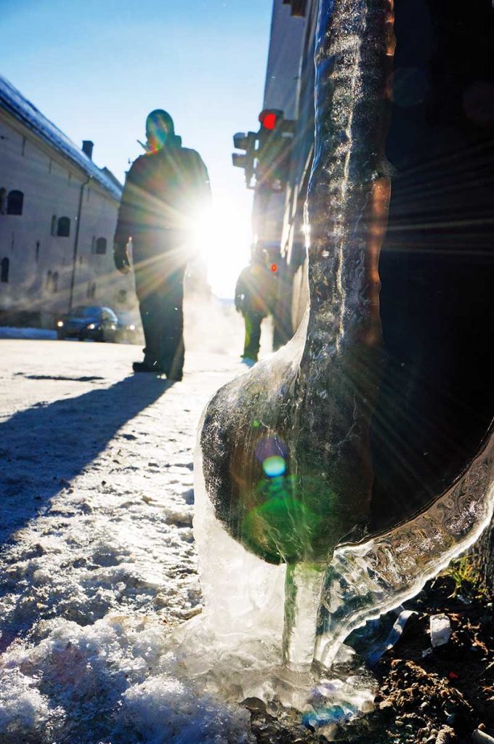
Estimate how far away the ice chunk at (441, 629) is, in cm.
115.1
